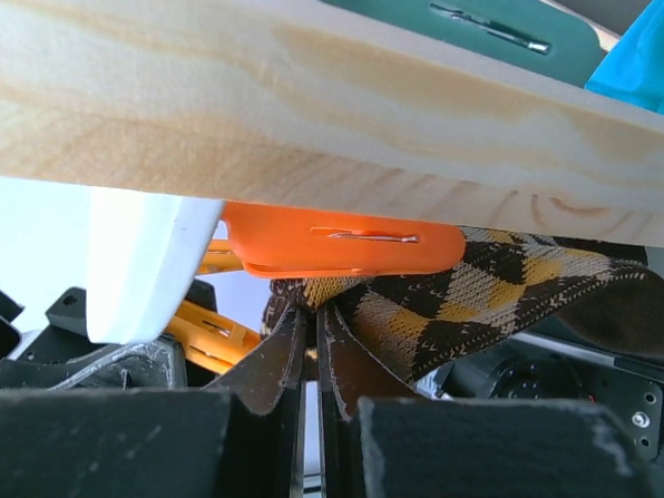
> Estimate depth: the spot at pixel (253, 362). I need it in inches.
around 3.6 inches
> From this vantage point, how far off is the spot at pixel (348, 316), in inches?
around 5.4 inches
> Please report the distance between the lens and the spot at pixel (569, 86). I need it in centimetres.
around 6.6 centimetres
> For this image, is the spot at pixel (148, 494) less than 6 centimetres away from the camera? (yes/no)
yes
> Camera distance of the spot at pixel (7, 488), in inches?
around 1.1 inches
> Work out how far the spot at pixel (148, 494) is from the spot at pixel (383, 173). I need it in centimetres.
around 4.6 centimetres
